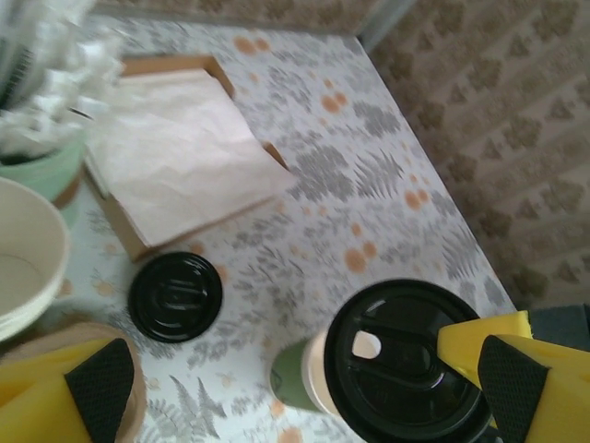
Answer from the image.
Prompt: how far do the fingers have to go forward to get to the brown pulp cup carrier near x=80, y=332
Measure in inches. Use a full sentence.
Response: Counting only the direction the gripper points, the brown pulp cup carrier near x=80, y=332 is ahead of the jaw tips by 6.0 in.

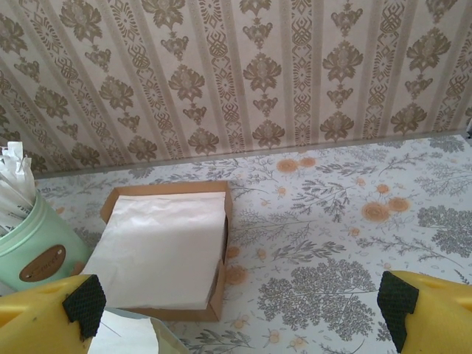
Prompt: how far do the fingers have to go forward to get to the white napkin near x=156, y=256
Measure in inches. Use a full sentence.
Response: Counting only the direction the gripper points, the white napkin near x=156, y=256 is ahead of the jaw tips by 10.1 in.

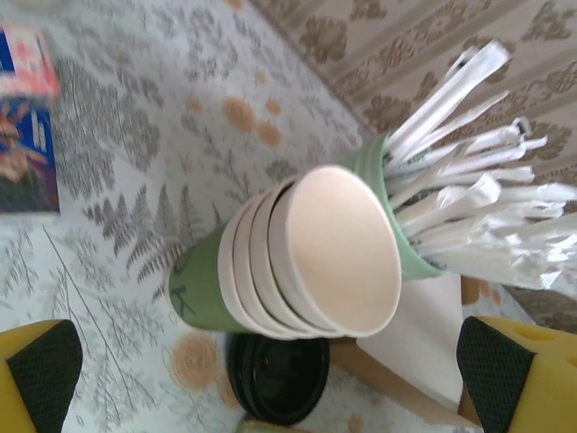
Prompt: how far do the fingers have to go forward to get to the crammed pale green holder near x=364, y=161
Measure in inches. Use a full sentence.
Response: Counting only the direction the gripper points, the crammed pale green holder near x=364, y=161 is ahead of the jaw tips by 6.8 in.

